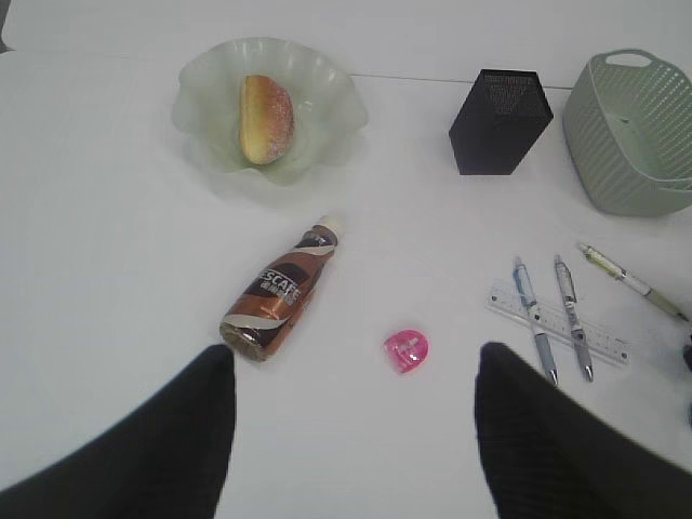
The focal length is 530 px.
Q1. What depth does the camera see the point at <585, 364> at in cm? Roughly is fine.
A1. 57

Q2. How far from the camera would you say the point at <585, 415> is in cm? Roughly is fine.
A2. 9

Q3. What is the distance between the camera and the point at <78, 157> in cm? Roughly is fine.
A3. 59

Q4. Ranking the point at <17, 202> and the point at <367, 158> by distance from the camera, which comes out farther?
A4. point at <367, 158>

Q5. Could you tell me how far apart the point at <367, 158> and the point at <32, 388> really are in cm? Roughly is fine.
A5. 42

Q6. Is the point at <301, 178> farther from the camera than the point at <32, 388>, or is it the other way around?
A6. point at <301, 178>

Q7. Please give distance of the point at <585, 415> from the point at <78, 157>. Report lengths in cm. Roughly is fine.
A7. 61

